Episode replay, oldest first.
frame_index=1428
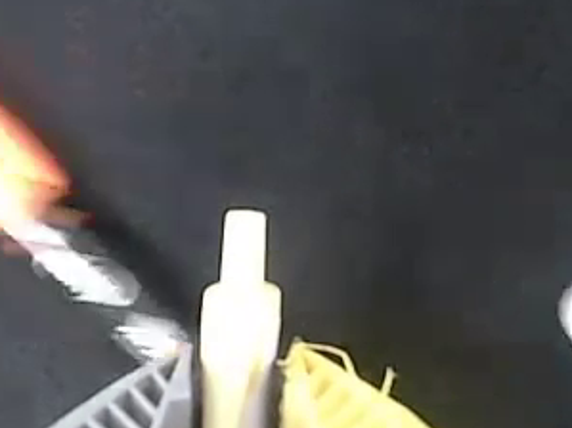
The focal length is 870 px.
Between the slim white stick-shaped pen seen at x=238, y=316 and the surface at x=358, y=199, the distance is 4 cm.
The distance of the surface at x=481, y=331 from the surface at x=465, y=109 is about 4 cm.
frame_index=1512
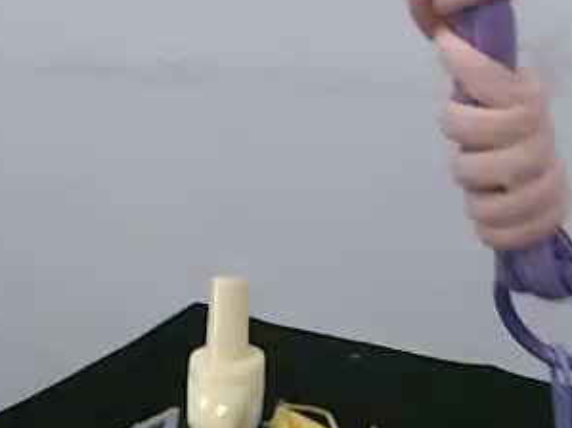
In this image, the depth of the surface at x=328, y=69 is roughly 74 cm.
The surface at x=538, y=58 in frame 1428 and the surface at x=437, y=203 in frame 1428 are 3 cm apart.
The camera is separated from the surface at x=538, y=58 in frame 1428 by 14 cm.
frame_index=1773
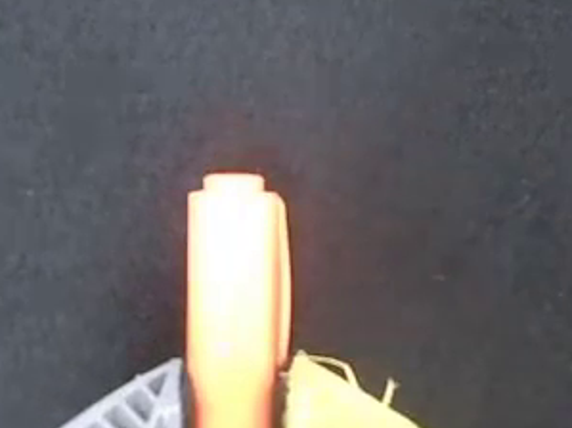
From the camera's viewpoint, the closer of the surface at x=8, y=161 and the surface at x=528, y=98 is the surface at x=8, y=161.
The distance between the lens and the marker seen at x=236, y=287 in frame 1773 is 12 cm.
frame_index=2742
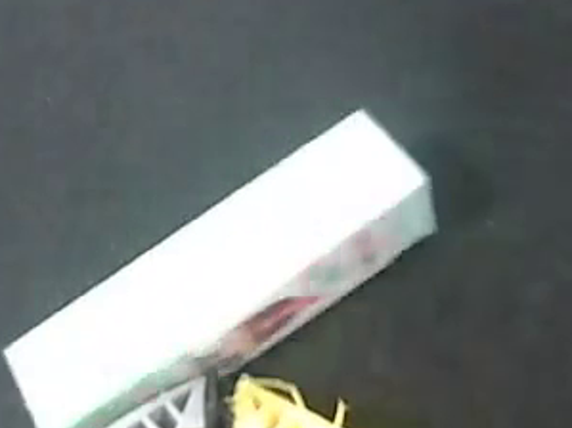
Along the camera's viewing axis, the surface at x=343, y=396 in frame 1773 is 12 cm out.
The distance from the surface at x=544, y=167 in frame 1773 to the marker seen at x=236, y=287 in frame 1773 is 5 cm.
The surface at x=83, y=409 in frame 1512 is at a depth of 61 cm.
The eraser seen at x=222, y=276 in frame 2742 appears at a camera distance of 13 cm.
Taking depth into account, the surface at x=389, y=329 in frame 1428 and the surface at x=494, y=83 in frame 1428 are 4 cm apart.
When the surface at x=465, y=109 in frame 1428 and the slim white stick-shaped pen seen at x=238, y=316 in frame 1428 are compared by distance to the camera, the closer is the slim white stick-shaped pen seen at x=238, y=316 in frame 1428.
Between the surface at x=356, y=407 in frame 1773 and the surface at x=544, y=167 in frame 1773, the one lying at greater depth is the surface at x=544, y=167 in frame 1773.
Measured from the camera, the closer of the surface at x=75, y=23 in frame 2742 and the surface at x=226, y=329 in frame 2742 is the surface at x=226, y=329 in frame 2742.
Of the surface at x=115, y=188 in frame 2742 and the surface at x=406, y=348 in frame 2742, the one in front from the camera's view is the surface at x=406, y=348 in frame 2742.
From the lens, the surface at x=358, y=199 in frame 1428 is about 15 cm away.
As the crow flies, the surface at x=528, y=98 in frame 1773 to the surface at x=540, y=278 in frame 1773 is 3 cm.
